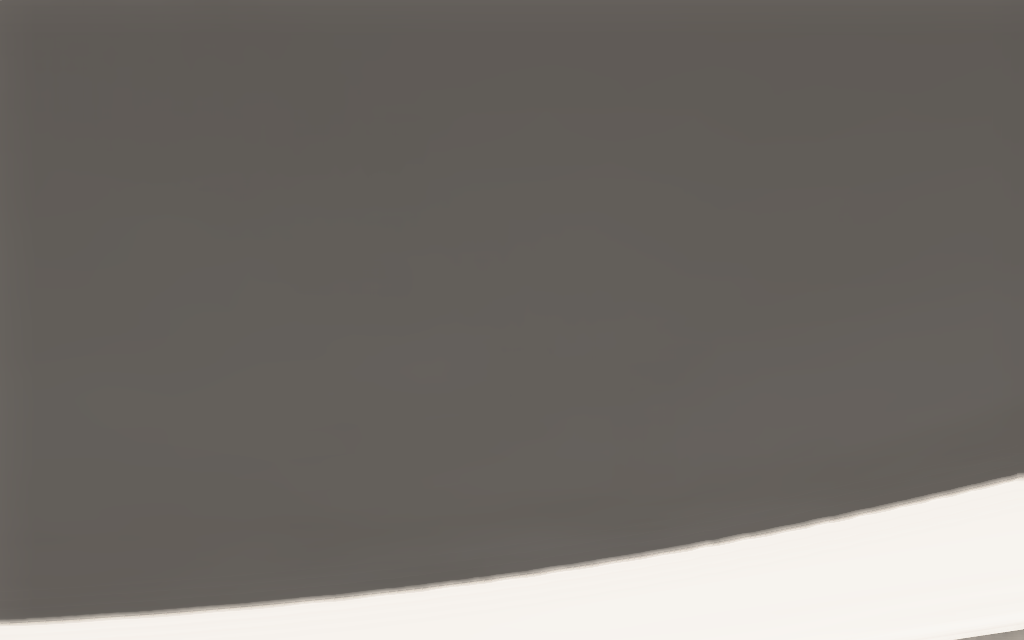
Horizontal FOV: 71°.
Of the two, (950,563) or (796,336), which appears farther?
(796,336)

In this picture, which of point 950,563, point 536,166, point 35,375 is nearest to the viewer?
point 950,563

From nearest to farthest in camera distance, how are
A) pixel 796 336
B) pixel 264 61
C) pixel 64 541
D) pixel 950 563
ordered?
pixel 950 563 → pixel 264 61 → pixel 796 336 → pixel 64 541

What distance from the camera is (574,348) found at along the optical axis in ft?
0.64

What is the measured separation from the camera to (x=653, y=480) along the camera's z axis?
0.33 m

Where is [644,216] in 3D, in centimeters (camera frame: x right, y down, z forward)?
(2.7, -2.1, 14.4)

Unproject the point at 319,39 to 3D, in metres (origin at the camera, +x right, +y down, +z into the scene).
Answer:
(-0.026, -0.038, 0.097)

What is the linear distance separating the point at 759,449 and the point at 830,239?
0.17m

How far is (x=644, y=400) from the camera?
0.775ft

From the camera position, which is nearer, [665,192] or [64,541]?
[665,192]

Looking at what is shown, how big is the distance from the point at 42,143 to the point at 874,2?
0.12 m

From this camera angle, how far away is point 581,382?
216mm

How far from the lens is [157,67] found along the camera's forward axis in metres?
0.10

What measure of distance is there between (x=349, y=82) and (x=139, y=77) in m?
0.03

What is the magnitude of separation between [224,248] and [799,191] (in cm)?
11.3

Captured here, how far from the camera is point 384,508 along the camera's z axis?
1.019 ft

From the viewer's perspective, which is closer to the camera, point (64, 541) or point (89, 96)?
point (89, 96)

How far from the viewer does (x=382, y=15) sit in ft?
0.31

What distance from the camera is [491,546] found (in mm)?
413

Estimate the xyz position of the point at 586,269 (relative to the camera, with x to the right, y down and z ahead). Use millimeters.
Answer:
(17, -11, 159)

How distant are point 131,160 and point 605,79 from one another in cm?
7.6

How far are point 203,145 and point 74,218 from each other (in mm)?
31

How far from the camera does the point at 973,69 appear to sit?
4.70 inches
